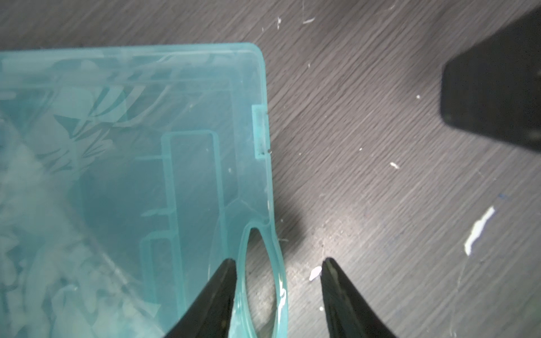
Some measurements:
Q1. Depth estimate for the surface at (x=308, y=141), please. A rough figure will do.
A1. 4 inches

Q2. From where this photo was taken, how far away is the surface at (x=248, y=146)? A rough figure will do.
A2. 4 inches

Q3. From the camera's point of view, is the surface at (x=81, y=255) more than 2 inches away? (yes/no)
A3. yes

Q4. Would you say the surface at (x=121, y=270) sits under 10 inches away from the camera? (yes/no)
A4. yes

